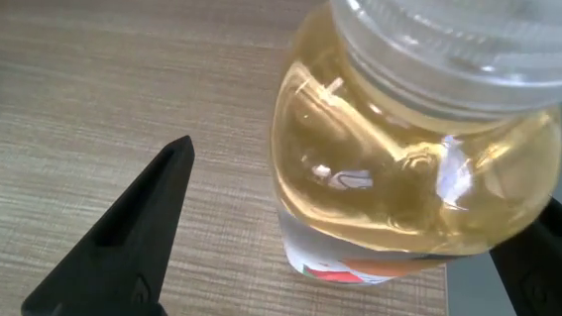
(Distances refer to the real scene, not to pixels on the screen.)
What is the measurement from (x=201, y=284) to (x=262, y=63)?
17.7cm

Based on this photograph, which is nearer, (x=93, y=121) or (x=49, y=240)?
(x=49, y=240)

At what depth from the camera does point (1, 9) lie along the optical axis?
1.057 ft

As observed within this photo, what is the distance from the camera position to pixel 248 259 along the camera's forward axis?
19.1 centimetres

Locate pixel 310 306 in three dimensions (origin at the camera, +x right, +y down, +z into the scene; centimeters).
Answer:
(1.6, 8.3, 17.8)

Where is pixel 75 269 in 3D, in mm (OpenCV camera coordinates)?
(-42, 23, 66)

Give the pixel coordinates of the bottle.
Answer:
(412, 172)

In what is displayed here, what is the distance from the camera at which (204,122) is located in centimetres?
24.2

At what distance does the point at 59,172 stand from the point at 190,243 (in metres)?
0.109

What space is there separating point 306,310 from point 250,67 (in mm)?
189

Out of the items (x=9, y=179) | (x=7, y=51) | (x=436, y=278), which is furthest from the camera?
(x=7, y=51)

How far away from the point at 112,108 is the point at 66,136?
0.122 feet

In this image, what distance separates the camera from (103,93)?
260 mm

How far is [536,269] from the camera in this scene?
0.074 metres

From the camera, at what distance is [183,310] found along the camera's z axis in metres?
0.179

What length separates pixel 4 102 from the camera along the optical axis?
25.9cm

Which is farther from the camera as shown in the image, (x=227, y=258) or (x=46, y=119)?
(x=46, y=119)

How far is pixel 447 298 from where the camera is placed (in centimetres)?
17.6
